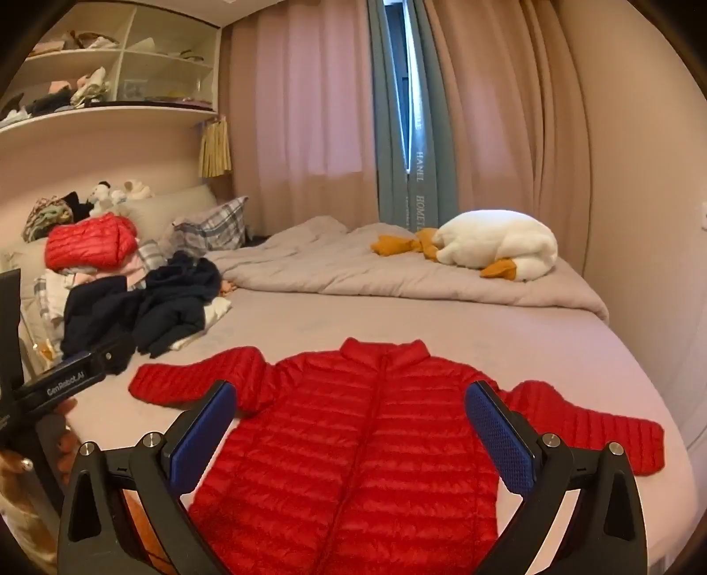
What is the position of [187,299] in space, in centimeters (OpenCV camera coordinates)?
(-47.7, -1.6, 68.1)

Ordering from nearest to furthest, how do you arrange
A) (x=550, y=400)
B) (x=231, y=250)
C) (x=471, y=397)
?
(x=471, y=397) → (x=550, y=400) → (x=231, y=250)

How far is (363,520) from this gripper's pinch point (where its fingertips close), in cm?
24.5

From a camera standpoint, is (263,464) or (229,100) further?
(229,100)

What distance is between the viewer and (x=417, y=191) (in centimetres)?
141.2

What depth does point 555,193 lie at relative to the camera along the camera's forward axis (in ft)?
3.68

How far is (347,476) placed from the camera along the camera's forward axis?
12.13 inches

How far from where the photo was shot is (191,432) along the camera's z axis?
0.07 m

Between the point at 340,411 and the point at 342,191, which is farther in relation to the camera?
the point at 342,191

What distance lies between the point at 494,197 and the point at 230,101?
1780mm

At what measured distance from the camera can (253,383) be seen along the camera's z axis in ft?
1.40

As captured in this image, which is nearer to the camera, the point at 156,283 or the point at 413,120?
the point at 156,283

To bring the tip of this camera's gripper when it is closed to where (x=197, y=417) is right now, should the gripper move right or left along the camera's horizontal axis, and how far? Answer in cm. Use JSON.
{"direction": "left", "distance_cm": 5.5}

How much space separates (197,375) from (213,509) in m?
0.25

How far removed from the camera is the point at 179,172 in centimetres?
133.1

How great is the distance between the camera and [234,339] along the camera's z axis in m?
0.63

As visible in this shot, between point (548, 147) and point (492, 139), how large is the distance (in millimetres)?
337

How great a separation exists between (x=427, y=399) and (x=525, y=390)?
0.585ft

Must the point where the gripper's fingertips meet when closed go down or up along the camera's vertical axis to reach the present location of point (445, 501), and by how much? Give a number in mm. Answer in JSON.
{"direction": "down", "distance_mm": 211}

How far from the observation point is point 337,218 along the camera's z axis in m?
1.60

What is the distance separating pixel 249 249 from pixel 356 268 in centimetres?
47.7

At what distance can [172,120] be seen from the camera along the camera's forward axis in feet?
3.63

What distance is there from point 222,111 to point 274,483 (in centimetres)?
200.6

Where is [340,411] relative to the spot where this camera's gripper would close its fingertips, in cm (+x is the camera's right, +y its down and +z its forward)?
(-2.3, 13.5, 28.8)

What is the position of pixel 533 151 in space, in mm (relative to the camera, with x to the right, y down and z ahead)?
(974, -828, 1067)

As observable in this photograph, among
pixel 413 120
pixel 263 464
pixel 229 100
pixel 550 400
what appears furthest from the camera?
pixel 229 100

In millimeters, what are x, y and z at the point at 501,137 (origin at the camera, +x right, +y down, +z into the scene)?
(786, -887, 1097)
